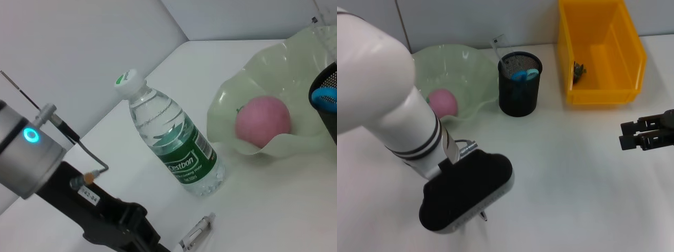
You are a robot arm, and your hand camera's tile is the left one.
Prompt: How wide is the bottle at (174, 138) from the gripper's point of view?
Options: 1.5 cm | 5.9 cm | 2.9 cm
Response: 5.9 cm

Prompt: What depth does the camera see the pen at (198, 232) at?
Options: 23.5 cm | 45.9 cm | 89.4 cm
Response: 45.9 cm

Prompt: How much does the bottle at (174, 138) measure along its longest side?
Options: 12.2 cm | 18.1 cm
Response: 18.1 cm

Prompt: Tell me how far into the scene the bottle at (174, 138) sits, measured from the camera.
Options: 47.0 cm | 26.8 cm
Response: 47.0 cm

